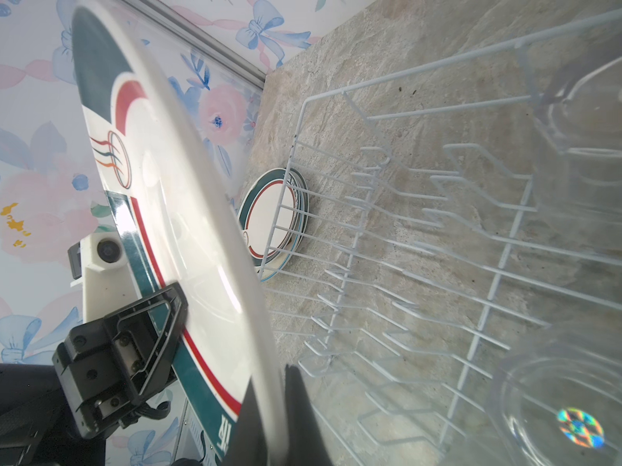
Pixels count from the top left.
1. I'm trying to figure out if the spot at (176,62) or the spot at (507,275) is closer to the camera. Which? Use a full sentence.
In this photo, of the spot at (176,62) and the spot at (507,275), the one closer to the camera is the spot at (507,275).
2. Estimate the real-world distance between the spot at (157,205) and the spot at (507,275). Use a full sentence.
The spot at (157,205) and the spot at (507,275) sit about 27.8 cm from each other.
3. Which of the spot at (157,205) and the spot at (398,279) is at the front, depth-wise? Use a full sentence.
Checking the spot at (157,205) against the spot at (398,279), the one with less depth is the spot at (157,205).
4. What depth would a depth sensor at the camera report for the spot at (252,318)? Use a full sentence.
The spot at (252,318) appears at a camera distance of 6.1 cm.
5. what is distance of the spot at (31,256) to the camera
Use a full sentence.
The camera depth at the spot at (31,256) is 41.3 cm.
